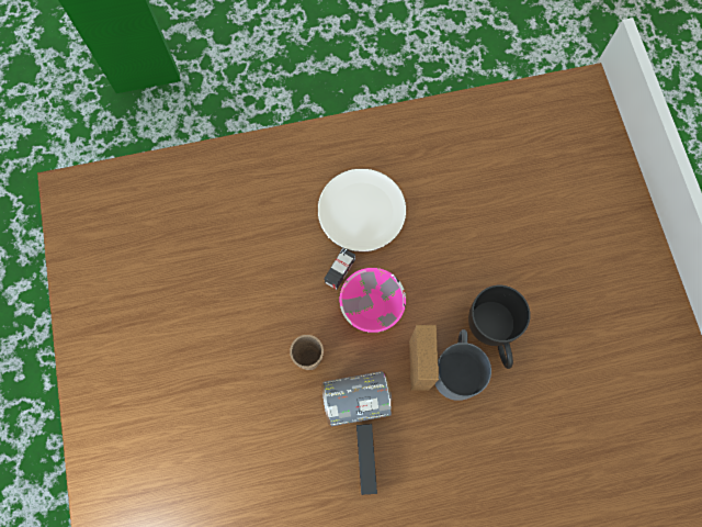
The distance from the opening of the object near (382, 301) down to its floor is 2.0in.
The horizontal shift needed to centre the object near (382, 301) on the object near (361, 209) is 7.2in.
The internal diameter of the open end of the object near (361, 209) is 6.3in.
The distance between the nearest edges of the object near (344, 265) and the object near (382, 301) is 0.8in.
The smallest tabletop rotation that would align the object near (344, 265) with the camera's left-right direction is 59 deg.
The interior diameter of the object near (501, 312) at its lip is 3.6in.
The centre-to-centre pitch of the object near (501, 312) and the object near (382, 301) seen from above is 8.5in.
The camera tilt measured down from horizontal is 73 deg.
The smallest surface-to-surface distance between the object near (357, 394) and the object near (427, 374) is 1.6in.
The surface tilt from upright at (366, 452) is 90 deg.
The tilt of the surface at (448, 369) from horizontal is 0 deg.
